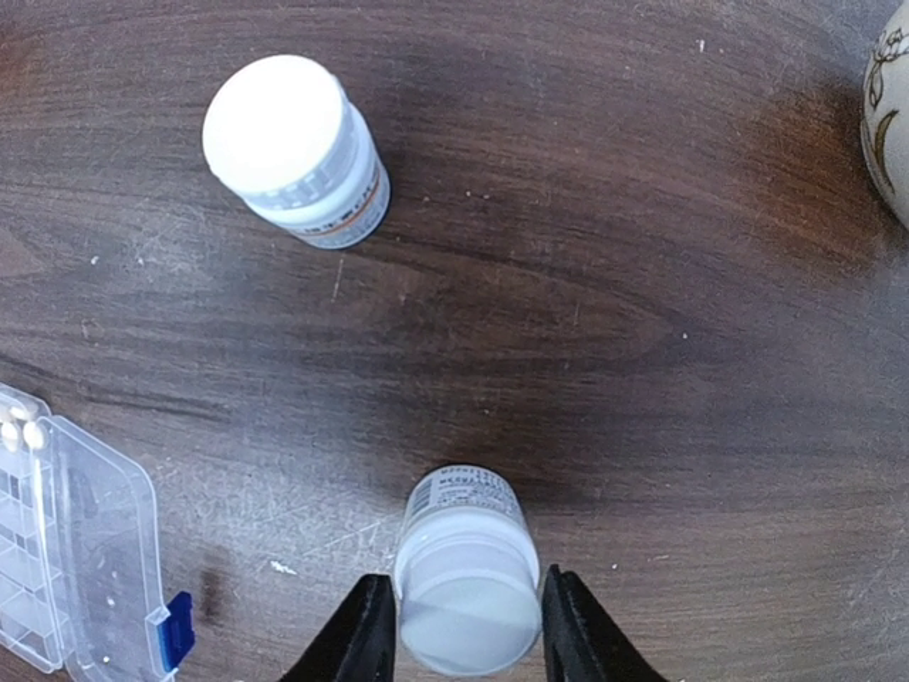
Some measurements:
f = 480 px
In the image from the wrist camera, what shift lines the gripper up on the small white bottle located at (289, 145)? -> left 3.3cm, up 8.7cm
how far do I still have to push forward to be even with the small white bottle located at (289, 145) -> 2.3cm
